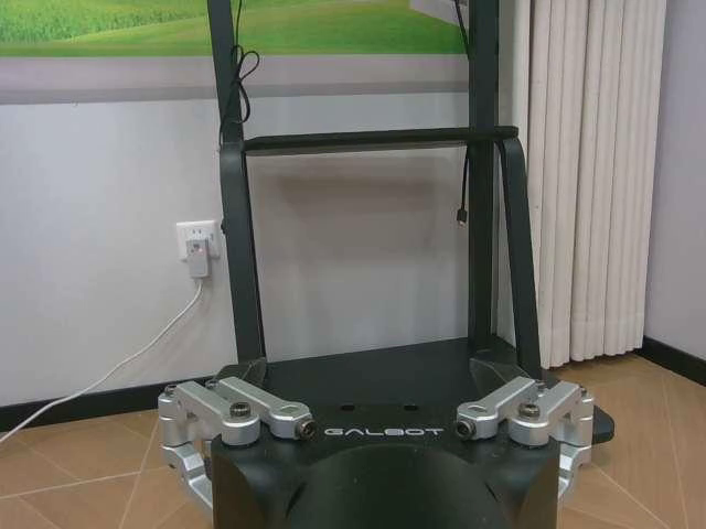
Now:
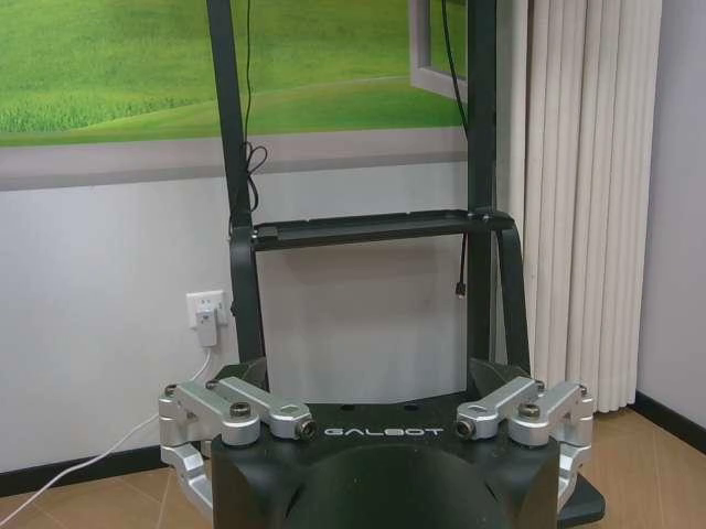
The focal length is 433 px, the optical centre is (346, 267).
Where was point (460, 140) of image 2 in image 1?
[461, 69]
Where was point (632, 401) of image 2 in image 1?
[640, 346]
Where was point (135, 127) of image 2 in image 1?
[122, 41]
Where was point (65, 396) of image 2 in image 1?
[50, 329]
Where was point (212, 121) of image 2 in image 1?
[203, 39]
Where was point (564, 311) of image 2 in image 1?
[569, 246]
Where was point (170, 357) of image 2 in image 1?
[159, 291]
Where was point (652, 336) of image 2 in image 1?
[661, 276]
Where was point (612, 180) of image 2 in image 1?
[620, 106]
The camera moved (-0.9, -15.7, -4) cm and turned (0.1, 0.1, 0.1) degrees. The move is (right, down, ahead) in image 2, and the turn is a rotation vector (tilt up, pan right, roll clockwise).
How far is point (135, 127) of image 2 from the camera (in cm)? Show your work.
Same point in image 1: (122, 41)
Lens distortion: small
Corrected for the turn = (122, 41) rotated by (-0.1, -0.1, -0.1) degrees = (121, 42)
Parallax in y = 42 - 127 = -85 px
Pixels from centre = 42 - 267 = -225 px
Depth = (focal length * move down - pixels from centre * move ahead) / parallax = (433 * (-15.7) - (-225) * (-4)) / (-85) = (-6798.1 - 900) / (-85) = -7698.1 / (-85) = 90.6 cm
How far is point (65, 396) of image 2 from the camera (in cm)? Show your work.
Same point in image 1: (50, 329)
Lens distortion: small
Corrected for the turn = (50, 329) rotated by (-0.1, -0.1, -0.1) degrees = (49, 330)
Parallax in y = 330 - 396 = -66 px
Pixels from centre = 330 - 267 = 63 px
Depth = (focal length * move down - pixels from centre * move ahead) / parallax = (433 * (-15.7) - 63 * (-4)) / (-66) = (-6798.1 - (-252)) / (-66) = -6546.1 / (-66) = 99.2 cm
